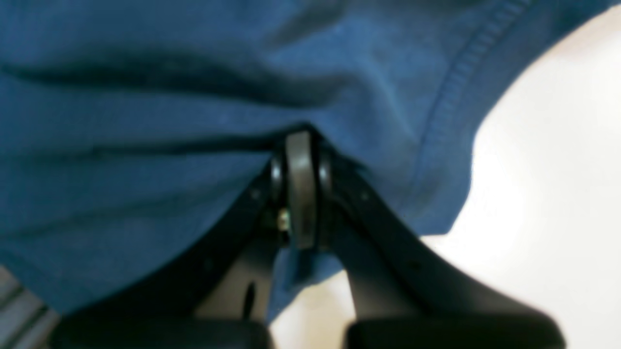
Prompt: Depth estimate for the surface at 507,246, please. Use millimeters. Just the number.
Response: 161

